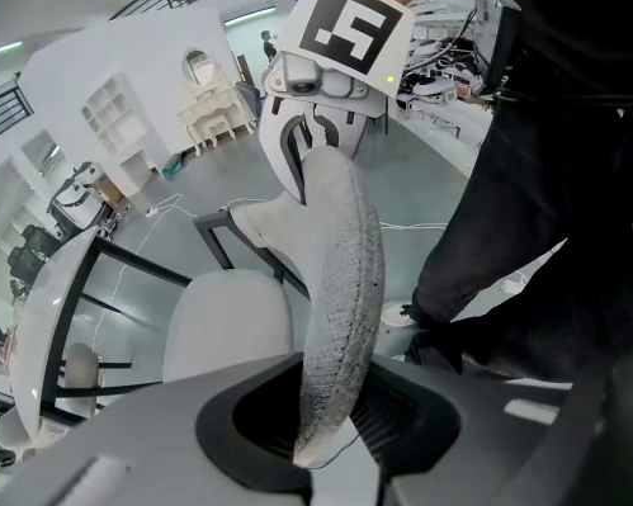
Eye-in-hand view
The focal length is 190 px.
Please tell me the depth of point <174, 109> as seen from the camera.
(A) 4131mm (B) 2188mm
B
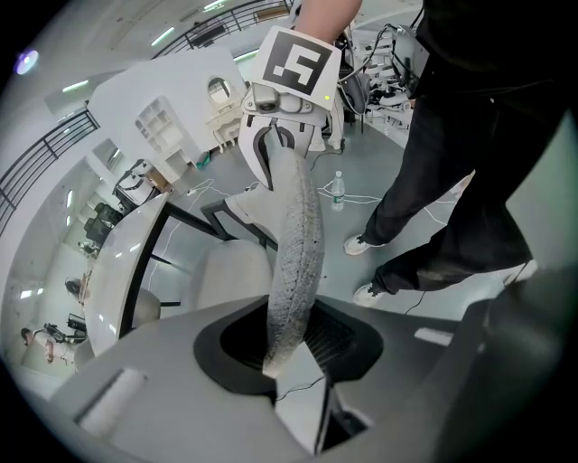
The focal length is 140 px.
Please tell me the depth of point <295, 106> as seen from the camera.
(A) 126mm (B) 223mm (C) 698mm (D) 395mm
A
